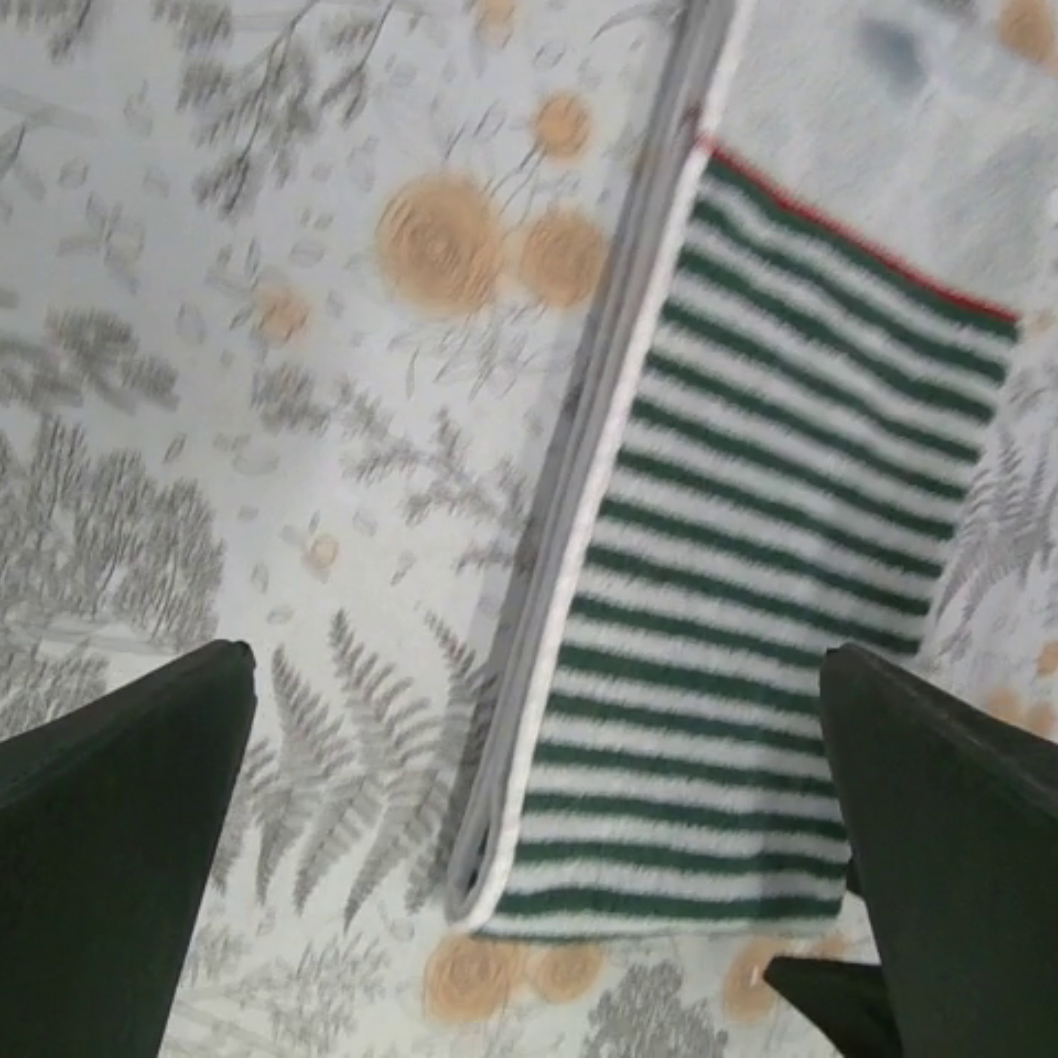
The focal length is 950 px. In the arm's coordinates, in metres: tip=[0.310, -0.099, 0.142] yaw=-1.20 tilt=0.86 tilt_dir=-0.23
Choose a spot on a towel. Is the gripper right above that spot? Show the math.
Towel: pixel (803, 369)
Where the gripper would land: (273, 529)
Error right in the picture ≈ 0.194 m
Error up in the picture ≈ 0.041 m
Picture right, in the arm's axes = (cos(yaw), sin(yaw)) = (cos(-1.20), sin(-1.20)) = (0.362, -0.932)
Picture up, in the arm's axes = (-sin(yaw), cos(yaw)) = (0.932, 0.362)
Move = error right × picture right + error up × picture up = 0.194 × (0.362, -0.932) + 0.041 × (0.932, 0.362) = (0.108, -0.166) m
Target = tip + move = (0.310, -0.099) + (0.108, -0.166) = (0.418, -0.265) m
Length of the move = √(0.108² + (-0.166)²) = 0.198 m
Lined up (within 0.02 m)? 0.198 ≥ 0.02, so no
